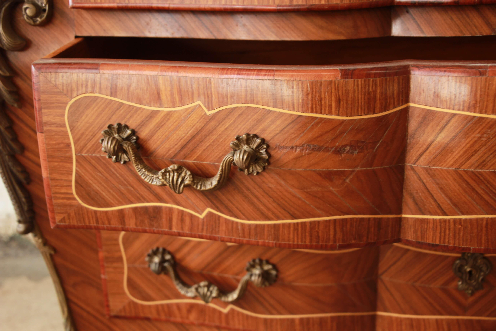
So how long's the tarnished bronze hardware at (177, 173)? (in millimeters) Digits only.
145
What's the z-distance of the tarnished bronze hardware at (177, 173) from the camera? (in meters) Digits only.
0.624
